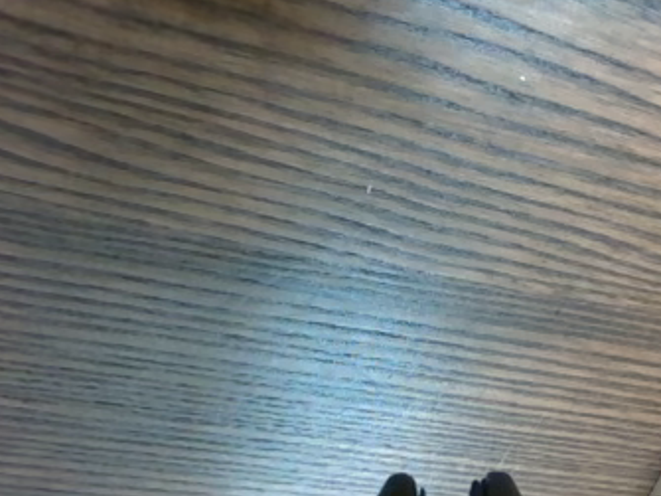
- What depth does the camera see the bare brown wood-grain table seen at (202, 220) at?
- 14.0 cm.
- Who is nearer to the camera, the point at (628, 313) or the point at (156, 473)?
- The point at (628, 313).
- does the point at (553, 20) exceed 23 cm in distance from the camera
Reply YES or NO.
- NO.
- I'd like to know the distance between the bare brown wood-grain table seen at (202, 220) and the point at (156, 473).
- 7.2 cm.
